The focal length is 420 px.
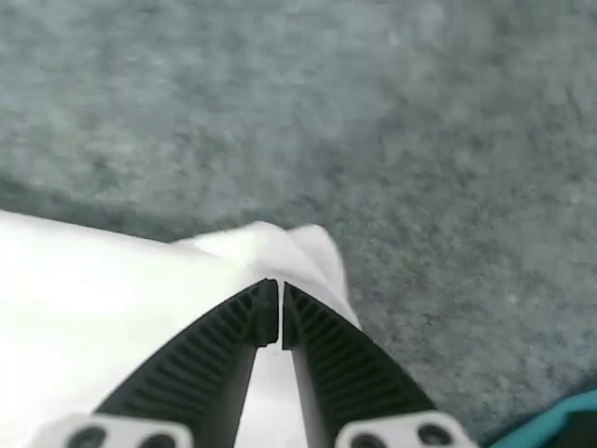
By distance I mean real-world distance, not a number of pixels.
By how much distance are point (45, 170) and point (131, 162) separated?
0.024 meters

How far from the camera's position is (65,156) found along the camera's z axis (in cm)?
12.0

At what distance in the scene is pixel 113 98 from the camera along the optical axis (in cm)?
11.7

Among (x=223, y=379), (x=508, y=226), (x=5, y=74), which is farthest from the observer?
(x=508, y=226)

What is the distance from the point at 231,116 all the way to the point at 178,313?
0.061m

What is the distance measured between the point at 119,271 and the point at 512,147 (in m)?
0.126

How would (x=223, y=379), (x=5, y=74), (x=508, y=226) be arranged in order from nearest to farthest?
(x=223, y=379), (x=5, y=74), (x=508, y=226)

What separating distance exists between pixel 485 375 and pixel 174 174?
0.128 meters

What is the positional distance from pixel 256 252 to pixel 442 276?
2.48 inches

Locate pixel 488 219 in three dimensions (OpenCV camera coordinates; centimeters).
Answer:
(5.9, -0.2, 13.8)

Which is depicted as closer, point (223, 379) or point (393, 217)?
point (223, 379)

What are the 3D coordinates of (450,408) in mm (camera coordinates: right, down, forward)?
(52, 68, 156)

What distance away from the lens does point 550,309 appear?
14.9 centimetres

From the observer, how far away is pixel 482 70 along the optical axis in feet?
0.413

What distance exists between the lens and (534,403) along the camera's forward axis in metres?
0.159

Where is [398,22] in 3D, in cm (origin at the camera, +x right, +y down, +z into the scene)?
(2.6, -5.7, 12.0)

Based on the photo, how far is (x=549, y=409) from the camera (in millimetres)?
157

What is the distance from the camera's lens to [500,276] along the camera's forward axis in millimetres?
144

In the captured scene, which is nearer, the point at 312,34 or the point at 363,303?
the point at 312,34

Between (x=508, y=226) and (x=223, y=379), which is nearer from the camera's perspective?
(x=223, y=379)

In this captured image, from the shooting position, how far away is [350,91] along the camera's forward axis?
0.405ft

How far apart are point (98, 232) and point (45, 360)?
0.042 meters

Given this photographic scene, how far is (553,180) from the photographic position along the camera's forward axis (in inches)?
5.40
